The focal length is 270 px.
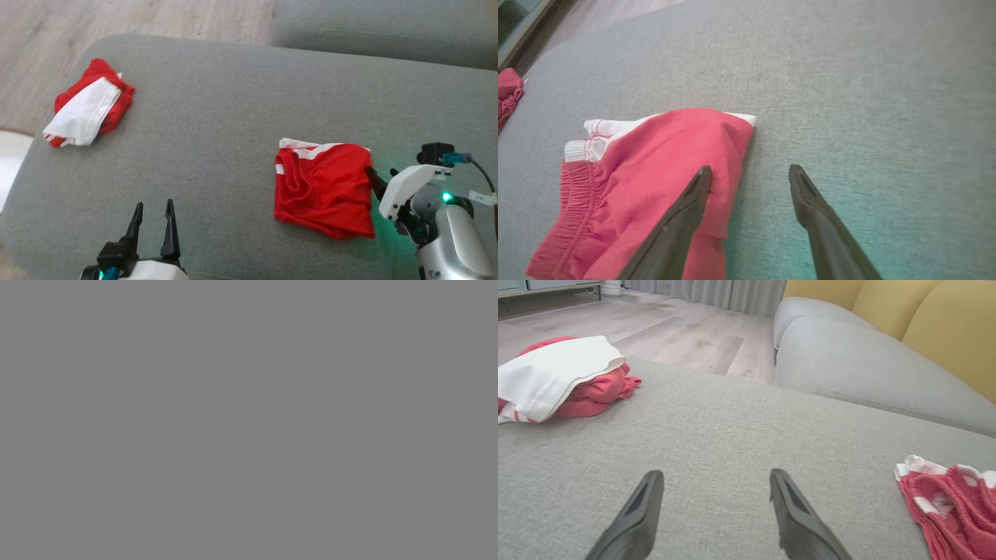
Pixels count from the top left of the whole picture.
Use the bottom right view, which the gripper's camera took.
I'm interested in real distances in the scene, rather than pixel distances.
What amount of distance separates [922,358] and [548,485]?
47.97 inches

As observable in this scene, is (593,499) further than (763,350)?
No

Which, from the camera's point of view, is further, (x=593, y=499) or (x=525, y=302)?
(x=525, y=302)

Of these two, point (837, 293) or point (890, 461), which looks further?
point (837, 293)

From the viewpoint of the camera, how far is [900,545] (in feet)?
0.70

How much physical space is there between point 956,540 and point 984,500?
0.05 meters

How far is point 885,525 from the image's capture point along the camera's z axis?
8.99 inches

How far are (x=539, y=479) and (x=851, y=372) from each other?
0.70 meters

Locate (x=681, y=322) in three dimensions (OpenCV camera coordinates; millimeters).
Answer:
(-582, -864, 2497)

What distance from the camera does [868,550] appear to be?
205mm

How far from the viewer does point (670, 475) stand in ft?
0.74

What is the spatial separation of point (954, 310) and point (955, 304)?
3.1 centimetres

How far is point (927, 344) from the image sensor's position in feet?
4.40

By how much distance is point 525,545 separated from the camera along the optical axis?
0.15 m

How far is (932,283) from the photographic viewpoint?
154.8 centimetres

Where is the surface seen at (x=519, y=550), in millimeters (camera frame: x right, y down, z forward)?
(-148, 84, 149)

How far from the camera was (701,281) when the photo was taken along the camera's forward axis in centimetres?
356.4

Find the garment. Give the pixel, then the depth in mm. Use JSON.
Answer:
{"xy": [988, 532], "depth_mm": 196}
